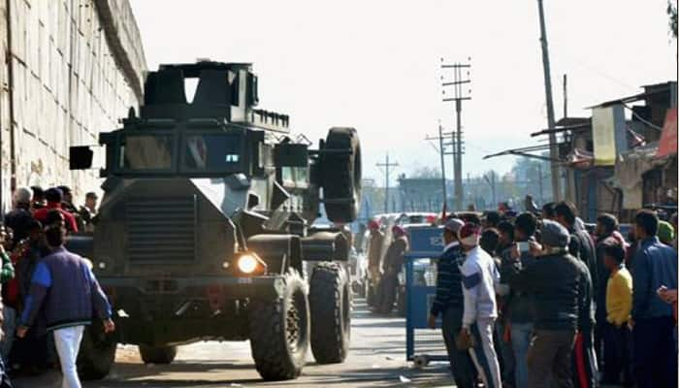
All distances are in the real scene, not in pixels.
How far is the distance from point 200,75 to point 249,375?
3966 mm

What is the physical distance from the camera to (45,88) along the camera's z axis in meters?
27.2

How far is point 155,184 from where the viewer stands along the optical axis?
19719 millimetres

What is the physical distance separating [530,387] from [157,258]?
6.26m

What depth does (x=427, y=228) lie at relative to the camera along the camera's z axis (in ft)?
70.3

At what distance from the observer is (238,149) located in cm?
2088

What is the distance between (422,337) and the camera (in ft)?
92.8

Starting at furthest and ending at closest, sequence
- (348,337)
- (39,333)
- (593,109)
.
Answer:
(593,109), (348,337), (39,333)

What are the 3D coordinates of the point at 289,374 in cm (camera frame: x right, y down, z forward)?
(-56, 203, 1952)

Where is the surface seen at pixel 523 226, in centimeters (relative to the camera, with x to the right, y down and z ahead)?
(171, 30, 1620)

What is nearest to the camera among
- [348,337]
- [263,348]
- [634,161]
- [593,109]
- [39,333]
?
[39,333]

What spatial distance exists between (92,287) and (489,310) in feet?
11.8

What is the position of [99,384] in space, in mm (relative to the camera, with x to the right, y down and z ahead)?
(-2672, 2121, 19391)

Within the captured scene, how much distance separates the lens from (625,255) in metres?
17.6

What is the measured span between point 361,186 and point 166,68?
12.5 feet

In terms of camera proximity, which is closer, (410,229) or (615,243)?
(615,243)

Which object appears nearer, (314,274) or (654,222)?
(654,222)

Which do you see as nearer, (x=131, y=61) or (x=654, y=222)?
(x=654, y=222)

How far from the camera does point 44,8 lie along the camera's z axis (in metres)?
26.6

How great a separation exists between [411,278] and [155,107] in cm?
378

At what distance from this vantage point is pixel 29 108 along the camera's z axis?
2472cm

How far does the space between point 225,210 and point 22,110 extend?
5121 millimetres

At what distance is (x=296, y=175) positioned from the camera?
899 inches
